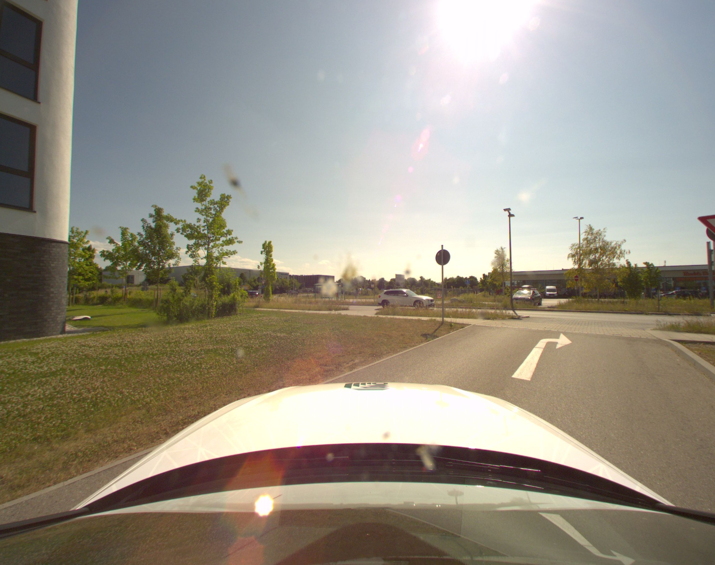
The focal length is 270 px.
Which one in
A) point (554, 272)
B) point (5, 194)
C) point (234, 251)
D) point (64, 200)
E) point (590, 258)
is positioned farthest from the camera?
point (554, 272)

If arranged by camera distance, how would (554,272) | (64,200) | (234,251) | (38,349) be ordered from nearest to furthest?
1. (38,349)
2. (64,200)
3. (234,251)
4. (554,272)

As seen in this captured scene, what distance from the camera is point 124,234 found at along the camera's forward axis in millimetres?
21259

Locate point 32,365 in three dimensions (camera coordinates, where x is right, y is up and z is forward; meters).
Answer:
(-5.73, -1.44, 4.64)

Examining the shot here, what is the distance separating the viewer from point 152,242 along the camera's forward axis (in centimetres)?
1665

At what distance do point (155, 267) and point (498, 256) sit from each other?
114ft

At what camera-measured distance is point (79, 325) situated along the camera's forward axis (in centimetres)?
1034

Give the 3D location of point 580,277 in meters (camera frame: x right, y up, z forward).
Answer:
(21.40, 0.38, 26.27)

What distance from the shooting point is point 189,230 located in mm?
12434

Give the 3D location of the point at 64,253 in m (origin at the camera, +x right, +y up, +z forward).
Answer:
(-9.32, 0.84, 8.36)

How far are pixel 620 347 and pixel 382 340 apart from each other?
5342mm

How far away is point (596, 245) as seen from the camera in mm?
27070

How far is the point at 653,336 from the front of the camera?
23.3 feet

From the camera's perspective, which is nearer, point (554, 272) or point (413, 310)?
point (413, 310)

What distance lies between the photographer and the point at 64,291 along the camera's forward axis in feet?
27.6

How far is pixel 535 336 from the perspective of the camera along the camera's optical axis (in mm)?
7377

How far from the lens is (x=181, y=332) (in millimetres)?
8011

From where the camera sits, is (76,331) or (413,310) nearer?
(76,331)

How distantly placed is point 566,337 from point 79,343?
12.2 meters

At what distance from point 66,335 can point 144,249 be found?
1041cm

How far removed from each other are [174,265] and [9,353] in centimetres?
1360

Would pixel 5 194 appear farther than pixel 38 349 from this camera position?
Yes

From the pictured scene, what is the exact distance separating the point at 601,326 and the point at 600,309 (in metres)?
8.29
